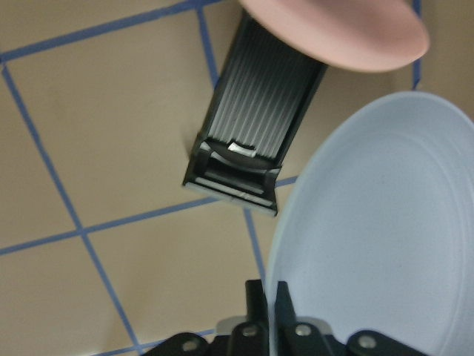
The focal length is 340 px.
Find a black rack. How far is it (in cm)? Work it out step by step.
Location: (255, 141)
Edge pixels: (212, 98), (298, 127)
Span in the image = √((298 - 212)² + (127 - 98)²) = 91 px
Actual span ≈ 10.8 cm
Distance = focal length × actual span / span in the image = 340 × 10.8 / 91 = 40.4 cm
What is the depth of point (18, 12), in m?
0.366
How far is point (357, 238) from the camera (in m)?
0.197
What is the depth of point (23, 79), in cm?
39.6
